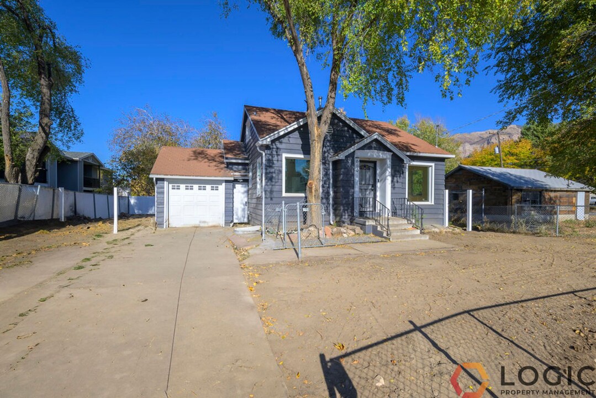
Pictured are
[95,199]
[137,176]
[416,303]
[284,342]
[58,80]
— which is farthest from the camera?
[137,176]

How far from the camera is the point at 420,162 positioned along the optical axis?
12961 millimetres

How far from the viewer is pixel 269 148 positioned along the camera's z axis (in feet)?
35.3

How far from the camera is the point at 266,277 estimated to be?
18.4 ft

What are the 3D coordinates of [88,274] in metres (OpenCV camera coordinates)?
(-4.34, 1.56, 5.77)

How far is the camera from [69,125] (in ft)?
51.6

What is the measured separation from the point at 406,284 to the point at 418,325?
1593 mm

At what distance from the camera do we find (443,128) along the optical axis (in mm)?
38969

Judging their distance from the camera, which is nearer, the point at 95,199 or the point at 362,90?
the point at 362,90

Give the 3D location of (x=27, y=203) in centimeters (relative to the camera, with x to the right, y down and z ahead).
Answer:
(-1187, 21, 1223)

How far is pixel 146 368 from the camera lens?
2650 millimetres

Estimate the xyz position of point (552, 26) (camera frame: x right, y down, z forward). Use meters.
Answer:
(9.80, -6.64, 10.71)

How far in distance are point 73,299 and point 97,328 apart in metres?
1.40

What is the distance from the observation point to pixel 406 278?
5418mm

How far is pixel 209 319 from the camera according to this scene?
147 inches

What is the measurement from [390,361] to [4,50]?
19753 mm

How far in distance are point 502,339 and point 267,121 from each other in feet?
37.2

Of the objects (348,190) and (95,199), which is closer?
(348,190)

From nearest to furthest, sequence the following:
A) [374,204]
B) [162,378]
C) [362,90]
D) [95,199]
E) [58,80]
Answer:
[162,378] < [362,90] < [374,204] < [58,80] < [95,199]

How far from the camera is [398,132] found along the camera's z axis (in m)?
15.0

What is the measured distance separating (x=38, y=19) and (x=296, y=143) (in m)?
14.0

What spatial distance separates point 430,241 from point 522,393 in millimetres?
7621

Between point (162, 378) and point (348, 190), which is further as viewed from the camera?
point (348, 190)
